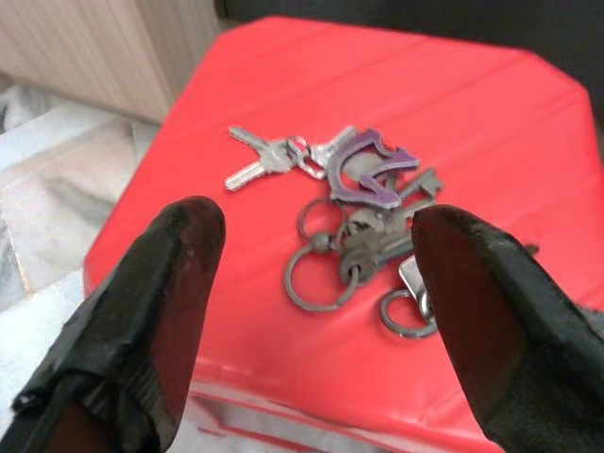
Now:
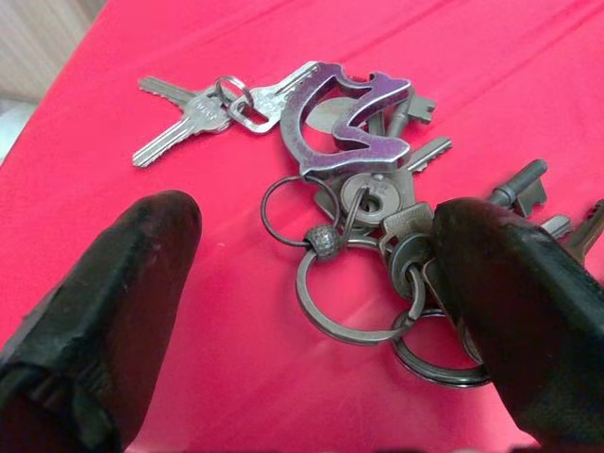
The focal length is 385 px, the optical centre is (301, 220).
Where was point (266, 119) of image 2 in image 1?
[320, 167]
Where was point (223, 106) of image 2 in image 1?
[288, 154]
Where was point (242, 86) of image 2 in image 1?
[305, 143]
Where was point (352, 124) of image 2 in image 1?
[373, 177]
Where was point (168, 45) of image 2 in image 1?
[252, 103]
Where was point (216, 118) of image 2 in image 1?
[284, 163]
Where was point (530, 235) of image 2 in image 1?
on the gripper
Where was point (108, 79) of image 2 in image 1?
[211, 125]
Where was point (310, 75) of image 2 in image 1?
[349, 137]
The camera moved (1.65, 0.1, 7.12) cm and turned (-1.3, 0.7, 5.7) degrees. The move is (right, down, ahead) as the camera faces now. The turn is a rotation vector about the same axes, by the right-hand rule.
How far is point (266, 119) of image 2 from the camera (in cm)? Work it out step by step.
Same point in image 1: (320, 167)
Lens distortion: small
Without the rotation = (320, 167) rotated by (1.3, -0.7, -5.7) degrees = (310, 157)
Disparity in x = 310 - 266 = 44 px
Pixels from centre = 310 - 301 = 9 px
Depth = (focal length × move right - pixels from centre × move ahead) / disparity = (385 × 1.65 - 9 × 7.12) / 44 = (635.25 - 64.08) / 44 = 571.17 / 44 = 13.0 cm
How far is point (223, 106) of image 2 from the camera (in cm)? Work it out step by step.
Same point in image 1: (288, 154)
Lens distortion: small
Without the rotation = (288, 154) rotated by (1.3, -0.7, -5.7) degrees = (276, 147)
Disparity in x = 276 - 223 = 53 px
Pixels from centre = 276 - 301 = -25 px
Depth = (focal length × move right - pixels from centre × move ahead) / disparity = (385 × 1.65 - (-25) × 7.12) / 53 = (635.25 - (-178)) / 53 = 813.25 / 53 = 15.3 cm
